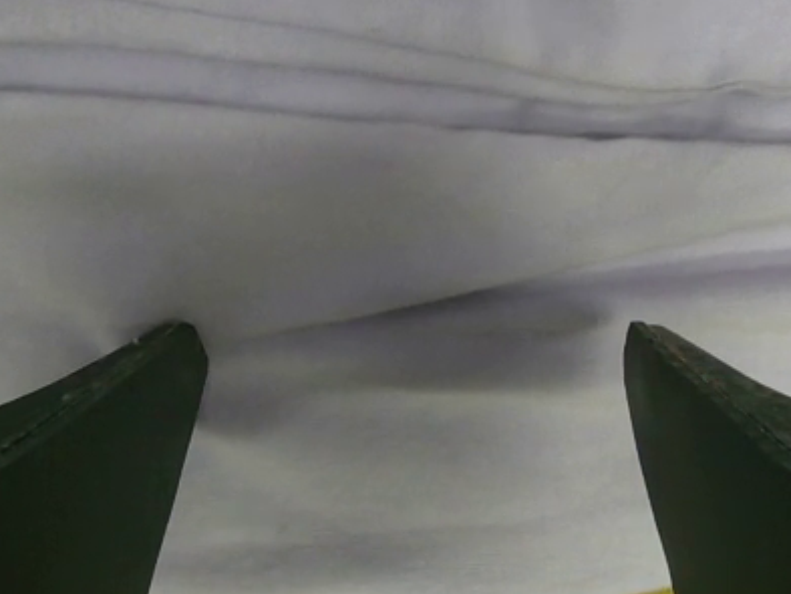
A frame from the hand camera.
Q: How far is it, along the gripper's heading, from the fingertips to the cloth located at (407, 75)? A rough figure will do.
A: 3 cm
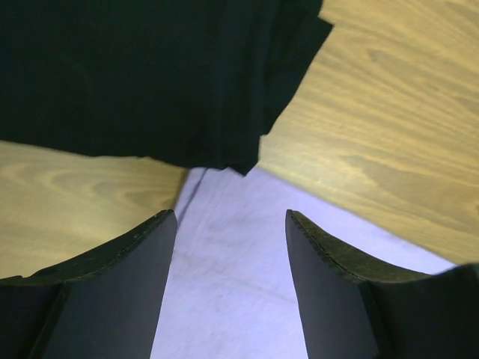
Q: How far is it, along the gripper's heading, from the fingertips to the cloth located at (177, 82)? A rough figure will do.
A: 8 cm
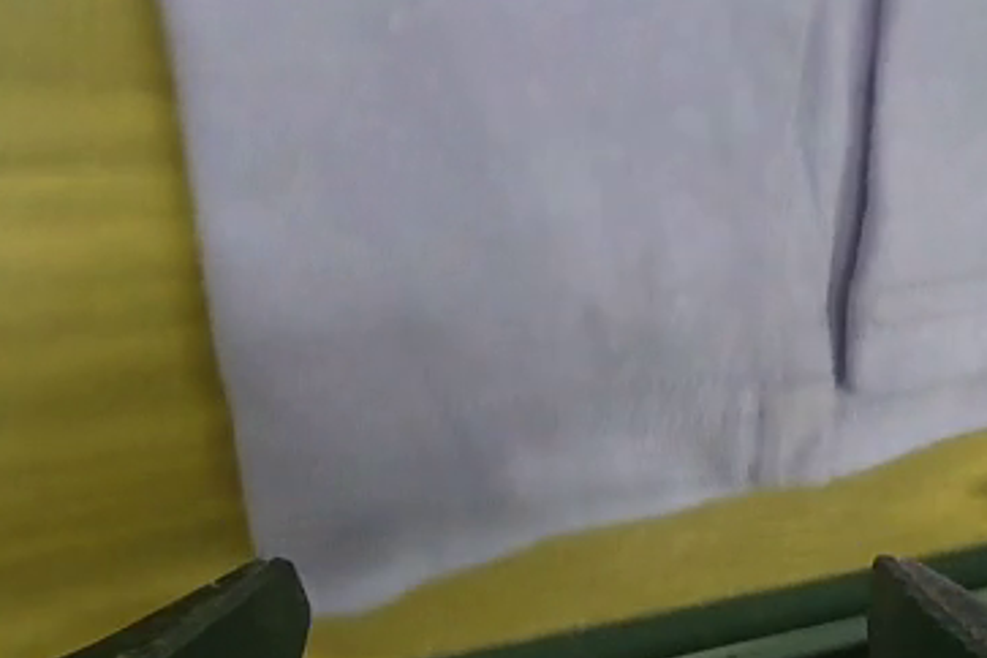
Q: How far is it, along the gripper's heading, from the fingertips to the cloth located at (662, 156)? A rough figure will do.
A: 7 cm
